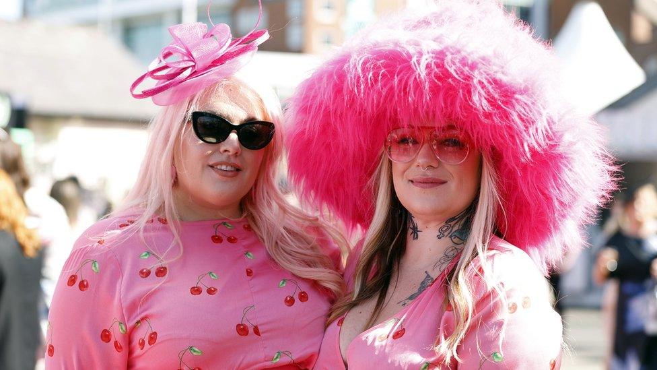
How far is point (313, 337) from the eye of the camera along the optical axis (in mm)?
2574

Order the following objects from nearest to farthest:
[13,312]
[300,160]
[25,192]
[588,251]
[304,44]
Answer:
[300,160] < [13,312] < [25,192] < [588,251] < [304,44]

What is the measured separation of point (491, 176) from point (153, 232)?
1.09m

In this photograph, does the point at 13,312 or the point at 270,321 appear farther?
the point at 13,312

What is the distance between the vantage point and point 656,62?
18.4m

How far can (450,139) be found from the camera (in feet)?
7.72

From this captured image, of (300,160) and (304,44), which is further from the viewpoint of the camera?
(304,44)

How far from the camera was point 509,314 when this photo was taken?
7.00 feet

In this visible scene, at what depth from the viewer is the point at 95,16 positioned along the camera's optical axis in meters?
44.5

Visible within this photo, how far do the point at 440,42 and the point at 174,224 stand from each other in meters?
1.05

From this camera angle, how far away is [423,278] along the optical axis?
8.11 feet

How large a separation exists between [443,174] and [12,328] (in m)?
2.89

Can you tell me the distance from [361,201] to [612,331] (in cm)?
414

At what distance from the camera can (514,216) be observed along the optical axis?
2.40 metres

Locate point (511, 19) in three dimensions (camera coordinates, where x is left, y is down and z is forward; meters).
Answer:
(-0.56, -0.50, 2.41)

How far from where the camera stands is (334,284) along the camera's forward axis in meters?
2.72

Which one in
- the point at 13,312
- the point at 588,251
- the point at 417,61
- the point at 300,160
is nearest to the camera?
the point at 417,61

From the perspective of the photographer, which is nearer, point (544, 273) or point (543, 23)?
point (544, 273)

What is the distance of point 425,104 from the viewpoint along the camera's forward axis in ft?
7.43

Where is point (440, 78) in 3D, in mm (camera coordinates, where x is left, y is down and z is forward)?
(-317, -301, 2240)

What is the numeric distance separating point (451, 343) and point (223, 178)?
0.93 m

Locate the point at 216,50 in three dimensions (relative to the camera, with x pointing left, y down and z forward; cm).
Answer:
(37, -45, 264)

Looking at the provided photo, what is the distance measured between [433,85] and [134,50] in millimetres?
42396
